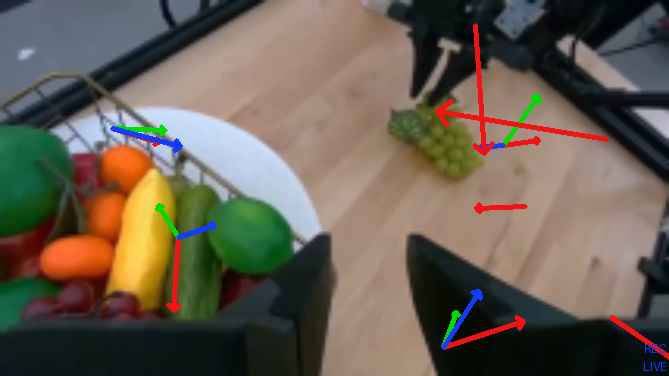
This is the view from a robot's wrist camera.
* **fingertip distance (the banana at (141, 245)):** 19.8 cm.
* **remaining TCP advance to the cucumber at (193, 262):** 11.4 cm.
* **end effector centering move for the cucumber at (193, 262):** Left: 11.4 cm / down: 7.6 cm.
